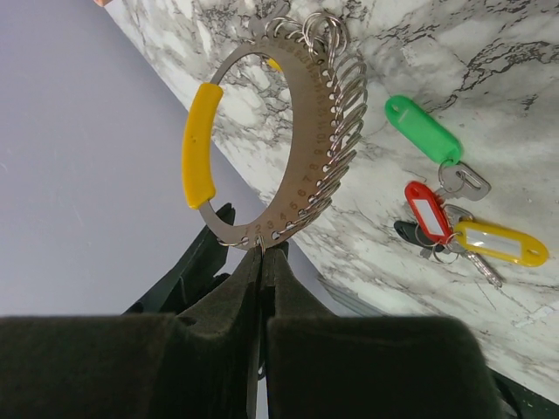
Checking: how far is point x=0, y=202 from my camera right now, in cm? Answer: 49.8
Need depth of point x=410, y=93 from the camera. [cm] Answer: 17.1
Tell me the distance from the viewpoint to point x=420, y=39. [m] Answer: 0.145
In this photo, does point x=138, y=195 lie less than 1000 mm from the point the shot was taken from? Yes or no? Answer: yes
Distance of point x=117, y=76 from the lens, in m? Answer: 0.535
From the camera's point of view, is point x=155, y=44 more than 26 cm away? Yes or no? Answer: yes
